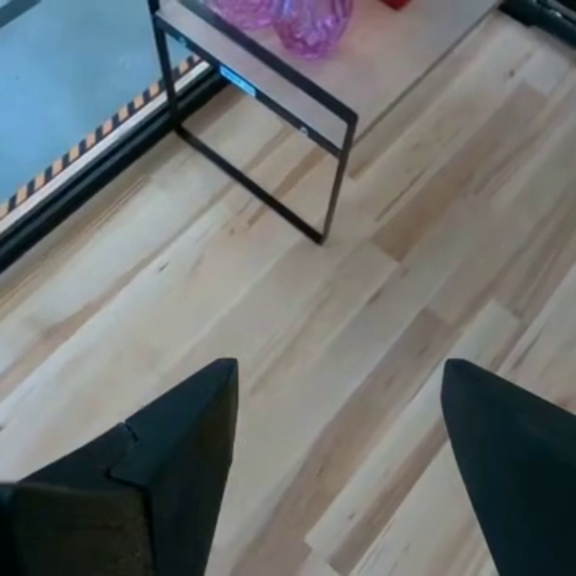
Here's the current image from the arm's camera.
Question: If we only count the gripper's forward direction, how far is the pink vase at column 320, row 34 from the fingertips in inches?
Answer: 13.1 inches

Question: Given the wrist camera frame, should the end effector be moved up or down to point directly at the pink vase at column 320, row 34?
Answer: up

